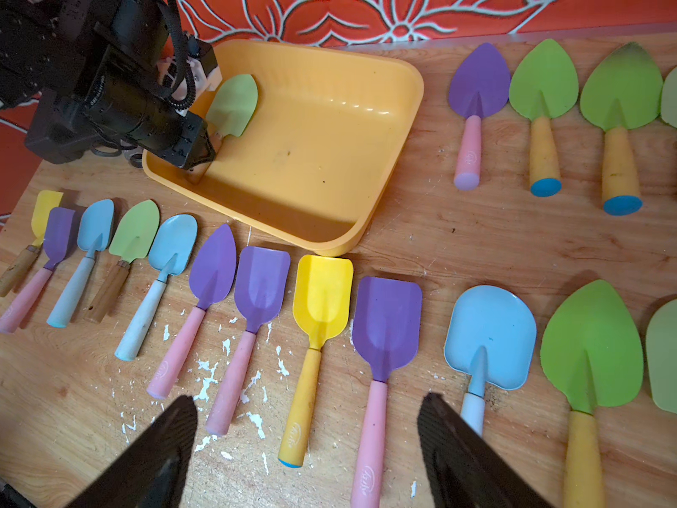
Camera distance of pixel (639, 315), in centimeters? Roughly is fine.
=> 30 cm.
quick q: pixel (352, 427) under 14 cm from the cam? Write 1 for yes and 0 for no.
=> 0
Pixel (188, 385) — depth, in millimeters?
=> 342 mm.
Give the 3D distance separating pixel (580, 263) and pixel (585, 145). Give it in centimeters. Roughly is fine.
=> 14 cm.
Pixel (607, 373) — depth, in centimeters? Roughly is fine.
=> 28 cm.
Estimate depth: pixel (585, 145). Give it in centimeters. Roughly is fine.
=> 36 cm.
